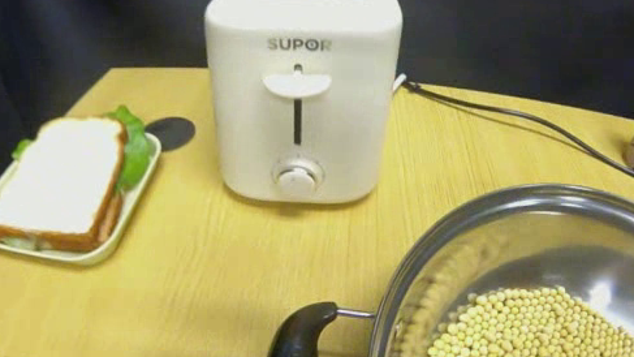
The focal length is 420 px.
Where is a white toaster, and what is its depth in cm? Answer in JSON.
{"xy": [306, 13], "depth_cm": 20.4}
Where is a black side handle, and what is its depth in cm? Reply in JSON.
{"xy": [294, 352], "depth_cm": 14.2}
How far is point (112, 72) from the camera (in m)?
0.43
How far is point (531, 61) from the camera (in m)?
0.53
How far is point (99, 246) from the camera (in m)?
0.23
